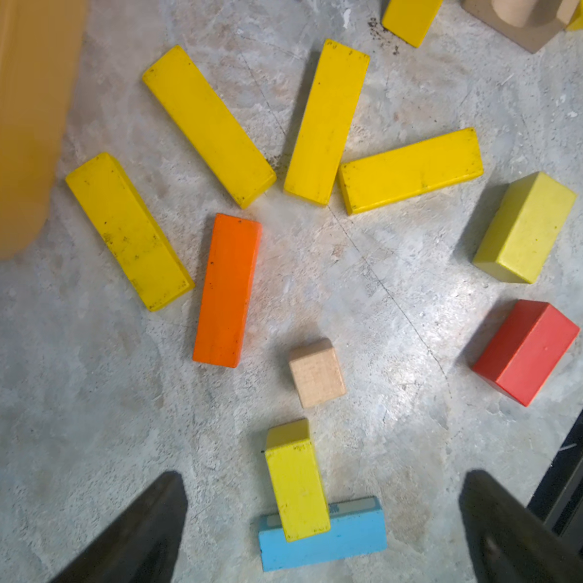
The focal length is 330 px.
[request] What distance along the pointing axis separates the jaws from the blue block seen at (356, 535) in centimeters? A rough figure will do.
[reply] ~7 cm.
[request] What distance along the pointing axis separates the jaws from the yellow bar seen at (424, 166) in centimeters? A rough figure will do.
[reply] ~16 cm.
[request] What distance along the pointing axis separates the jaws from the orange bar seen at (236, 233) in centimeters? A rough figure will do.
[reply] ~13 cm.
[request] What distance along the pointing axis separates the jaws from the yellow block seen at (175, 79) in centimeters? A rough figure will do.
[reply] ~17 cm.
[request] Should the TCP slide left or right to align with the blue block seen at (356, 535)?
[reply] Right.
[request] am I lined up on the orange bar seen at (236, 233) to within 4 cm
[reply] No.
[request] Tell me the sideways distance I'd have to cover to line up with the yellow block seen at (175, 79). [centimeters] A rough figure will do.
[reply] Left by 9 cm.
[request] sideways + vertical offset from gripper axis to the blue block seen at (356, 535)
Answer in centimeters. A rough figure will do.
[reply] Right by 2 cm and down by 15 cm.
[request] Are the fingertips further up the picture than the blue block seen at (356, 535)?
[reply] Yes.
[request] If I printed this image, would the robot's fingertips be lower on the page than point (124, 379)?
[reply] Yes.
